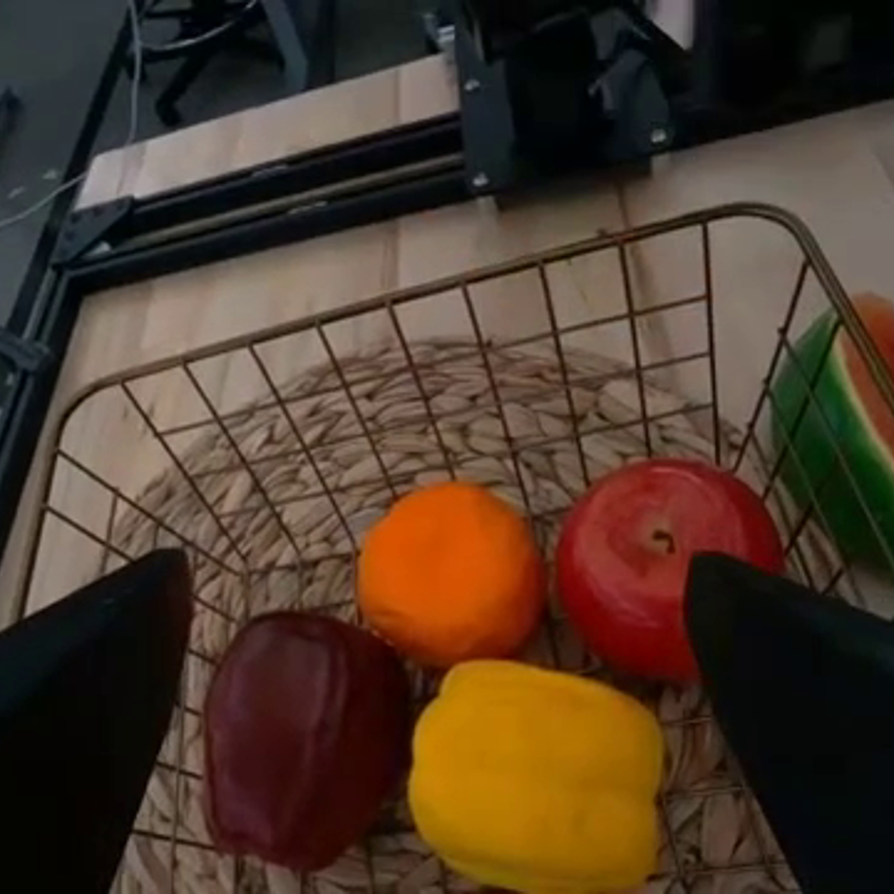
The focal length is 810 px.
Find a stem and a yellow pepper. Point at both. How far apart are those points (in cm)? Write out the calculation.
Stem: at (664, 542), depth ≈ 27.3 cm
Yellow pepper: at (537, 776), depth ≈ 24.9 cm
Offset in the image plane ≈ 8.5 cm
Depth offset = 27.3 - 24.9 = 2.4 cm
Straight-line distance = √(offset in the image plane² + depth offset²) = √(8.5² + 2.4²) = 8.8 cm
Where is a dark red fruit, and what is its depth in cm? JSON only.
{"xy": [304, 736], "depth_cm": 28.1}
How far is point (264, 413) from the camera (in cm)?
47.2
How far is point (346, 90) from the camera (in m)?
0.650
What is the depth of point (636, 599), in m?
0.272
